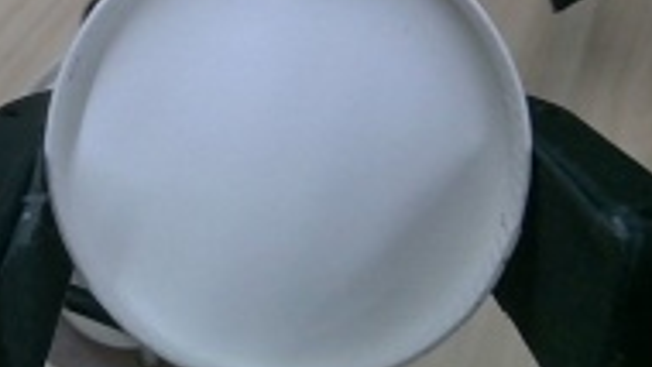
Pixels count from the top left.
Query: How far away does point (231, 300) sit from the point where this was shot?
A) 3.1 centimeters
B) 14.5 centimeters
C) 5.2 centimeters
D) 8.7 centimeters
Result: D)
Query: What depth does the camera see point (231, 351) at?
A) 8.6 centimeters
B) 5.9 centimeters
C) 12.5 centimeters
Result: A)
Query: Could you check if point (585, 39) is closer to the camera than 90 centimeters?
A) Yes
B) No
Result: A)
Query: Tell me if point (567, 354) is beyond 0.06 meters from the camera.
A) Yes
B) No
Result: A)
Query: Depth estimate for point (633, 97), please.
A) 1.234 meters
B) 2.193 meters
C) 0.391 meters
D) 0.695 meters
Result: C)
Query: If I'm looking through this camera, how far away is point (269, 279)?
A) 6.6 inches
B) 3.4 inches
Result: B)
